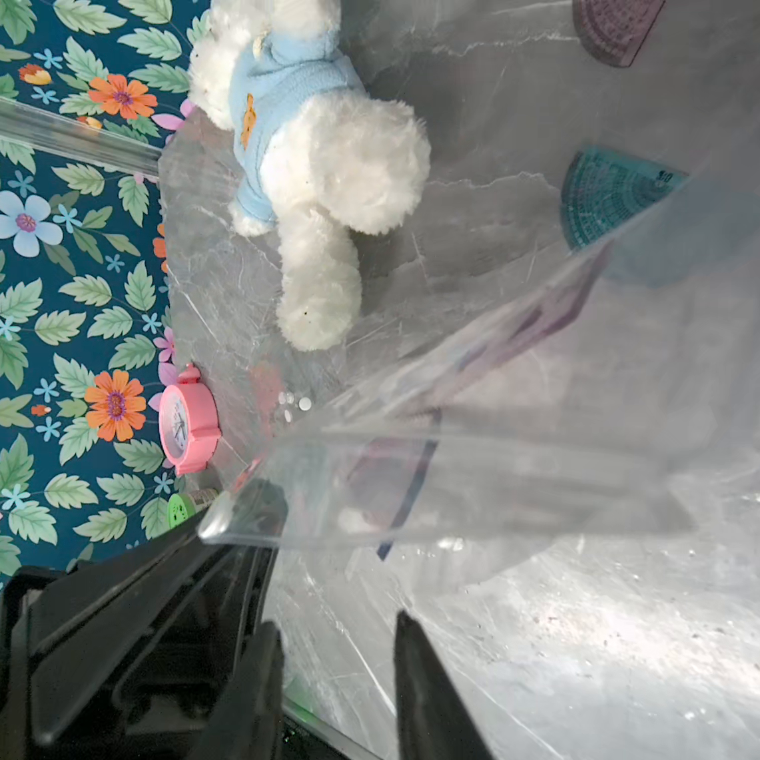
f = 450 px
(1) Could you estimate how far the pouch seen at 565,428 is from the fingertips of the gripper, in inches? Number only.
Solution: 9
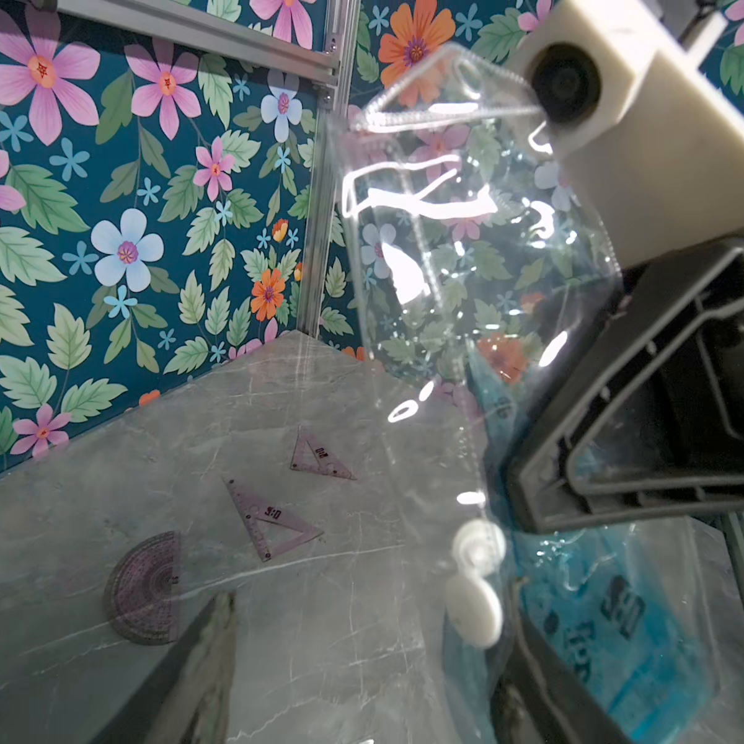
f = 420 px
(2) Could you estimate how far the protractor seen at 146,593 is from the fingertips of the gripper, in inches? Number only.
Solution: 14
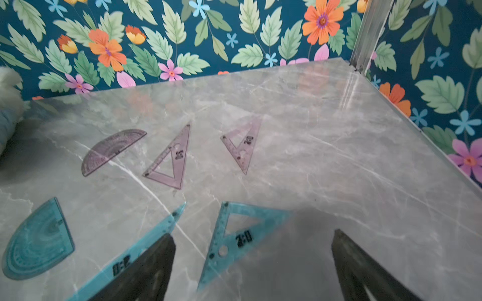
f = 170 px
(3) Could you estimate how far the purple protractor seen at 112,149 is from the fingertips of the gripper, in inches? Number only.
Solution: 12
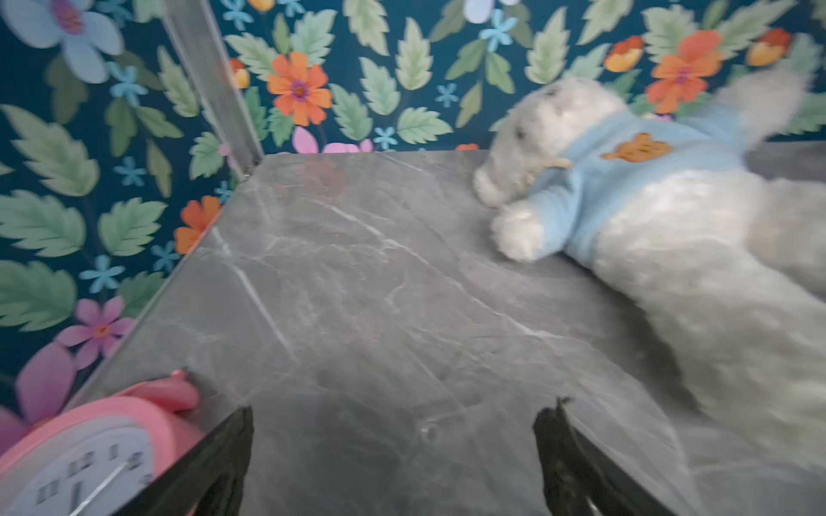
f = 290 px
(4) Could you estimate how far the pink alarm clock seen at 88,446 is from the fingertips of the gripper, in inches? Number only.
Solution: 7
